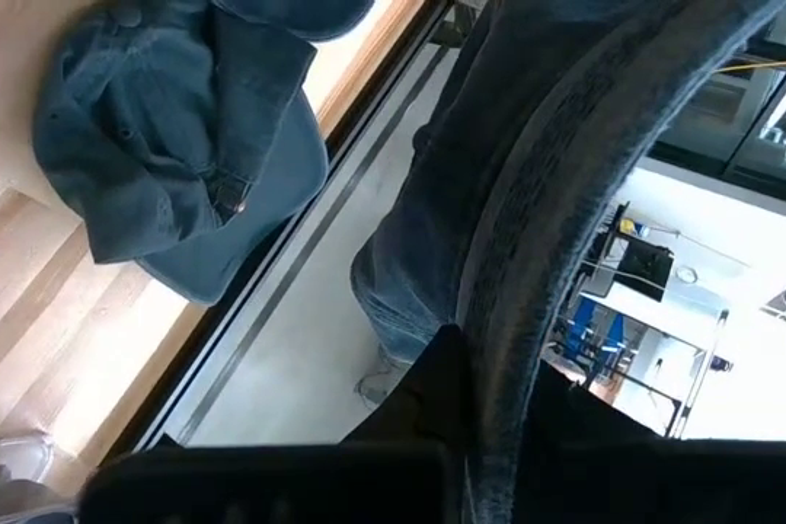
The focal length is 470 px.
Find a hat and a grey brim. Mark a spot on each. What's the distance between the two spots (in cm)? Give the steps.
Hat: pixel (172, 99), depth ≈ 30.0 cm
Grey brim: pixel (195, 268), depth ≈ 34.5 cm
Offset across the image ≈ 10.9 cm
Depth offset = 34.5 − 30.0 = 4.5 cm
Straight-line distance = √(offset across the image² + depth offset²) = √(10.9² + 4.5²) = 11.8 cm
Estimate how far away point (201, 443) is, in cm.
195.1
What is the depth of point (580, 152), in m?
0.073
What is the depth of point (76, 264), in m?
0.299
